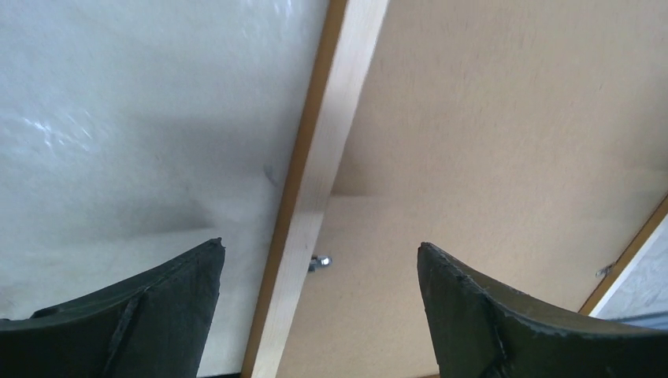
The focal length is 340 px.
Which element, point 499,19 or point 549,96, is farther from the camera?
point 549,96

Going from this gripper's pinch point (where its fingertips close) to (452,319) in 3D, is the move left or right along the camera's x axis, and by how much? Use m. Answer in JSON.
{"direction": "right", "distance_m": 0.043}

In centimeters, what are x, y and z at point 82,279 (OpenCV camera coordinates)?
(-11.4, 3.9, 14.8)

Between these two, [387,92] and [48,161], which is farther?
[387,92]

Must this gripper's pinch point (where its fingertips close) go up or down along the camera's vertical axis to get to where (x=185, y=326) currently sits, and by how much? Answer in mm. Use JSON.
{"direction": "down", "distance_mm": 19}

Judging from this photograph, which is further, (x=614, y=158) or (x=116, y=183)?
(x=614, y=158)

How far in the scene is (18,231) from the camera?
13.0cm

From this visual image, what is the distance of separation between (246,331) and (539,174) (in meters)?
0.21

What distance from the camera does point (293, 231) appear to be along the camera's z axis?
0.16m

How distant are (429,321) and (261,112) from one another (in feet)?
0.35

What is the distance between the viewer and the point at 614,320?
411mm

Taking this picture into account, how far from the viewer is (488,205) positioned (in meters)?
0.22

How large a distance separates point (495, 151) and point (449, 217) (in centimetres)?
4.8

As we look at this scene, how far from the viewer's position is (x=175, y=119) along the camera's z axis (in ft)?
0.43

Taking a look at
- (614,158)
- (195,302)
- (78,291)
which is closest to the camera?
(195,302)

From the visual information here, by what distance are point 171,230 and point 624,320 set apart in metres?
0.54

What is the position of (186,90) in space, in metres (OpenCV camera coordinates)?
(-0.058, -0.039, 0.127)

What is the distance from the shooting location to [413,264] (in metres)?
0.22

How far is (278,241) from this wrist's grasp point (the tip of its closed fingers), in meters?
0.03

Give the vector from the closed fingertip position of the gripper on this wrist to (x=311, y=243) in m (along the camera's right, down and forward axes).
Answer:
(-0.007, 0.003, 0.030)

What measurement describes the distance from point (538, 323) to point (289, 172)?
116mm

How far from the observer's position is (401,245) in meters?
0.21

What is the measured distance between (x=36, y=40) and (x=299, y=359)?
21.4 cm

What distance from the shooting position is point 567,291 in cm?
32.7

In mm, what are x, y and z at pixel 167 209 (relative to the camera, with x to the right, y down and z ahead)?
(-75, 7, 147)

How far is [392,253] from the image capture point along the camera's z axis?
21.0cm

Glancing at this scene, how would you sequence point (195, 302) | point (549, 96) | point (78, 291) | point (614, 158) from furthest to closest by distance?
point (614, 158) → point (549, 96) → point (78, 291) → point (195, 302)
